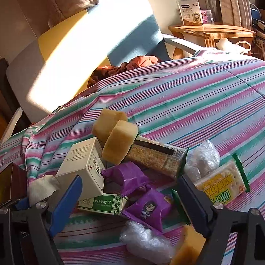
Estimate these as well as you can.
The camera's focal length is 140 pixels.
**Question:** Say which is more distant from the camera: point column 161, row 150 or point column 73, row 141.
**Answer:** My answer is point column 73, row 141.

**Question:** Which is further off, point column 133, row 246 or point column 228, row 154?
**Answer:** Point column 228, row 154, by depth.

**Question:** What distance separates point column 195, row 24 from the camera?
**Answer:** That's 758 mm.

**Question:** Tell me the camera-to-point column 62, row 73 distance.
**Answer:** Roughly 796 mm.

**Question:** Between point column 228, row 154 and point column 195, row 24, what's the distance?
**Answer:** That's roughly 1042 mm.

